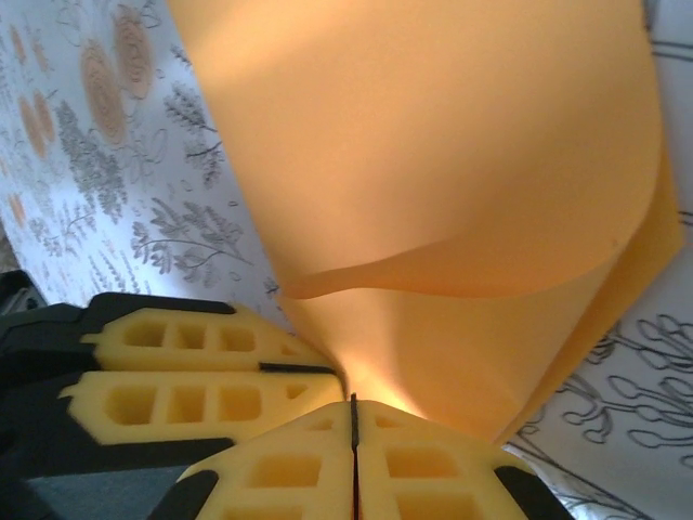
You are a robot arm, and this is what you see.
depth of the paper seen at <433, 163>
around 0.078 m
Distance of the spot at <285, 280> from the lens?
around 0.125 m
In the actual world, the spot at <285, 280> is how far from the paper seen at <433, 163>?
around 0.063 m
Find which of the spot at <432, 132> and the spot at <44, 62> lies farther from the camera.
the spot at <44, 62>
Which is nearest the camera out of the spot at <35, 270> and the spot at <407, 302>?
the spot at <407, 302>
